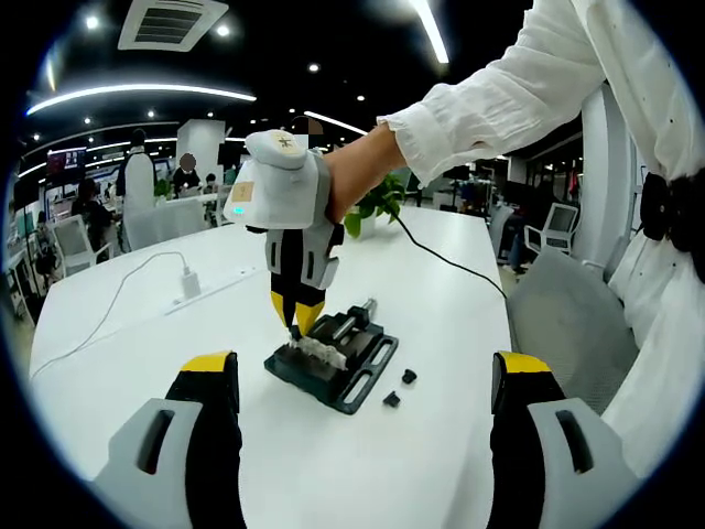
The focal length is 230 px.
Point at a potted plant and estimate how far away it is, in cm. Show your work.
Pixel: (382, 198)
Edge pixels: (350, 234), (403, 186)
Apparent size = √((403 - 350)² + (234 - 186)²) = 72 px
Physical size ≈ 27.1 cm
Distance from the camera = focal length × physical size / apparent size = 230 × 27.1 / 72 = 86.6 cm
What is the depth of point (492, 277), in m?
0.59
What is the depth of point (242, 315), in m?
0.37
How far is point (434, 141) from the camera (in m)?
0.18
